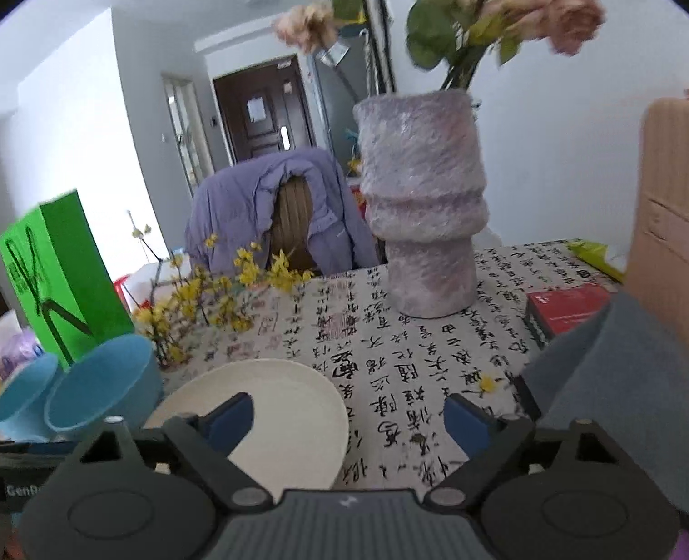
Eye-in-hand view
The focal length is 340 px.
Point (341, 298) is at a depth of 0.455 m.
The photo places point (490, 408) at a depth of 0.240 m.
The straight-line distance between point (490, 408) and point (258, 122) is 4.757 m.
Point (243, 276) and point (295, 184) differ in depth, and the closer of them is point (243, 276).
